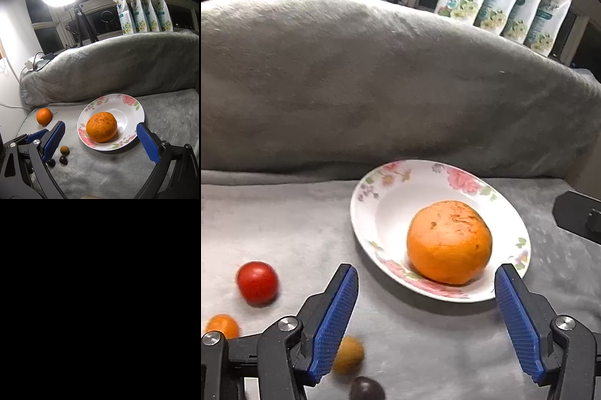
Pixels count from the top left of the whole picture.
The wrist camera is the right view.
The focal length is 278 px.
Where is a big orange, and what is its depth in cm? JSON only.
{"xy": [449, 242], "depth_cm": 20.1}
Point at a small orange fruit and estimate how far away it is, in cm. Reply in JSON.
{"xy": [223, 326], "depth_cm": 13.0}
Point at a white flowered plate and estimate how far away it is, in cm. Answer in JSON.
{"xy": [383, 213], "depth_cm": 26.5}
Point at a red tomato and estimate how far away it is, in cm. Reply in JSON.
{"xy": [256, 282], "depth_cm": 16.0}
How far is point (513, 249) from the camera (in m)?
0.265
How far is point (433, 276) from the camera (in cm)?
20.9
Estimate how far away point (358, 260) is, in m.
0.230
